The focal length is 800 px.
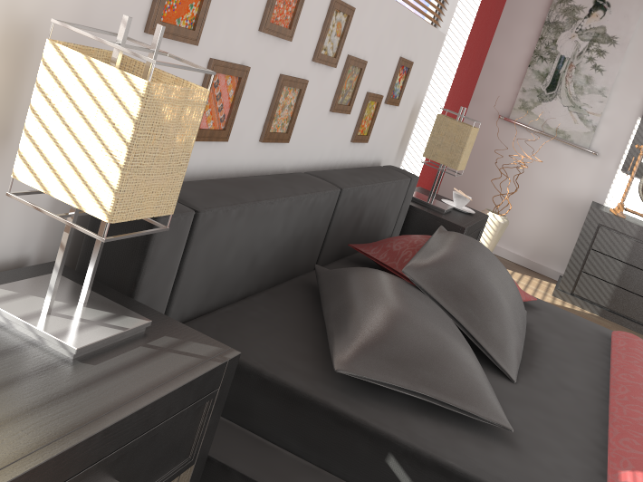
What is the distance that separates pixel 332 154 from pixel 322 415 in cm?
146

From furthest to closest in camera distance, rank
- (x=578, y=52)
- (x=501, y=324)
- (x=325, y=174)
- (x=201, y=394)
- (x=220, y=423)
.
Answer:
1. (x=578, y=52)
2. (x=325, y=174)
3. (x=501, y=324)
4. (x=220, y=423)
5. (x=201, y=394)

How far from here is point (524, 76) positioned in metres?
5.41

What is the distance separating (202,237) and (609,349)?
176cm

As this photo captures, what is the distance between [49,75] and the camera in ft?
3.84

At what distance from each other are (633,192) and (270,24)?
153 inches

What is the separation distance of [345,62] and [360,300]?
1.06m

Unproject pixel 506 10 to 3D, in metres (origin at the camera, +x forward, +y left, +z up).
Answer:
(5.40, -1.26, 1.56)

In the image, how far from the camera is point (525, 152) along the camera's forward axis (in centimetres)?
546

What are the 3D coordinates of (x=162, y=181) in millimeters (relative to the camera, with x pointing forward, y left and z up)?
(1254, 243, 91)

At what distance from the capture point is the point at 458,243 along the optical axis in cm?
247

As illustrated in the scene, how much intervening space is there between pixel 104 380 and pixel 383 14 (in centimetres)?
202

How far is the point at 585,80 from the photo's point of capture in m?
5.26

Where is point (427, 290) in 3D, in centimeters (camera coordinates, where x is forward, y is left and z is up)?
(217, -29, -13)

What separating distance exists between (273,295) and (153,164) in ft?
3.22

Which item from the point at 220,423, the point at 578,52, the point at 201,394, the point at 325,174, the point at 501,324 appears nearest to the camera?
the point at 201,394

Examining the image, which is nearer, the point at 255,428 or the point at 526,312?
the point at 255,428

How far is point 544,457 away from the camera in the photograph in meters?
1.73

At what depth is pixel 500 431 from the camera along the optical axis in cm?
179

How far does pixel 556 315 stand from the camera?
3.06m

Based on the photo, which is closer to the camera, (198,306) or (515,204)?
(198,306)

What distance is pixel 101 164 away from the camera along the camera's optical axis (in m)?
1.16

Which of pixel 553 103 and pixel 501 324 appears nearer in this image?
pixel 501 324
